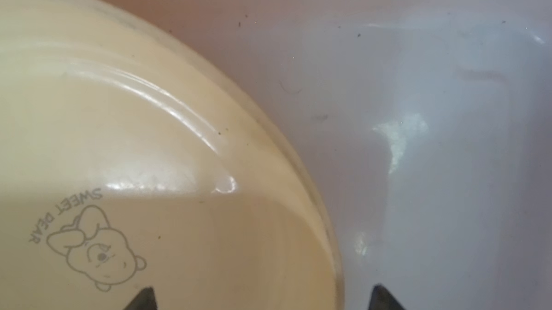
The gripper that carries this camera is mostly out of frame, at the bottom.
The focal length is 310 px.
distance from fingertips to the pale yellow plate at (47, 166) (meters) = 0.096
